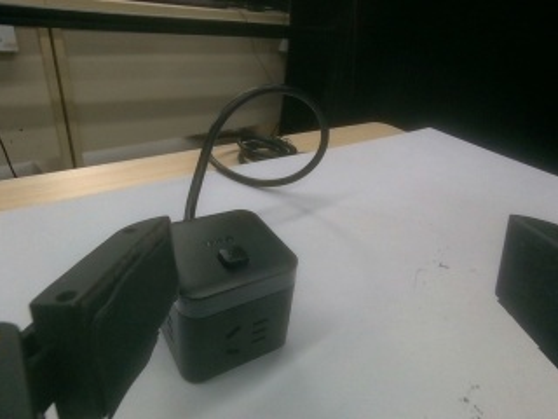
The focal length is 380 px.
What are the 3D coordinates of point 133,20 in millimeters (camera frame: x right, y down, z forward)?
(-354, -462, 939)

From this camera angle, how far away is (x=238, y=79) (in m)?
1.67

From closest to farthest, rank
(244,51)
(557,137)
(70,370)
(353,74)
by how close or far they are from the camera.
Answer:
(70,370)
(557,137)
(353,74)
(244,51)

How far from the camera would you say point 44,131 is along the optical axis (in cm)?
128.0

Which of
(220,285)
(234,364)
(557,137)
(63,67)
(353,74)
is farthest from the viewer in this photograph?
(353,74)

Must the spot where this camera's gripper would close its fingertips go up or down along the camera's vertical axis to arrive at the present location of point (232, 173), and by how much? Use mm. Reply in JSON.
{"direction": "up", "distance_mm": 43}

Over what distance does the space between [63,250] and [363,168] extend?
309 mm

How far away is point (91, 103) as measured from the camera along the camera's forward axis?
134.1cm

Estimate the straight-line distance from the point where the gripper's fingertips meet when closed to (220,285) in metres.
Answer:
0.07

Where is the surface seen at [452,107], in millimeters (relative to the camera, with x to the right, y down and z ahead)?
(476, -280, 1009)

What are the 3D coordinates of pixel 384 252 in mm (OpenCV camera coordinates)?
(84, 34, 297)

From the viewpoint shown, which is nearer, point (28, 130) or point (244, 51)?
point (28, 130)

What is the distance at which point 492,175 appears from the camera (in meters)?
0.47

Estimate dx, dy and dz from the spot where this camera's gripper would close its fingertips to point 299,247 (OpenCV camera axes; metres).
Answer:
(0.000, 0.021, 0.178)

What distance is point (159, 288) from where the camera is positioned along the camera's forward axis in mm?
84

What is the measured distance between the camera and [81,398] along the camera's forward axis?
63mm

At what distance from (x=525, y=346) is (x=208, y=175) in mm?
293

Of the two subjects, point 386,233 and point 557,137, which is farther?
point 557,137

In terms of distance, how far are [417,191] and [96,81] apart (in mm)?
1267

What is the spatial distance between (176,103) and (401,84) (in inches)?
34.49

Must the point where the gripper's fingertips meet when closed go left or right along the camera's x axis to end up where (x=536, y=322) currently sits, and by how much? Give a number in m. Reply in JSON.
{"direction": "right", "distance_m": 0.033}

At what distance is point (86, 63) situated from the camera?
4.182 feet

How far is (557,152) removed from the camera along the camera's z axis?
78.4cm

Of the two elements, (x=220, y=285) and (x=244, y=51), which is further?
(x=244, y=51)

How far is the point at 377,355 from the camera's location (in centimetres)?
21.0

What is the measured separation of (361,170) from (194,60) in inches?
50.07
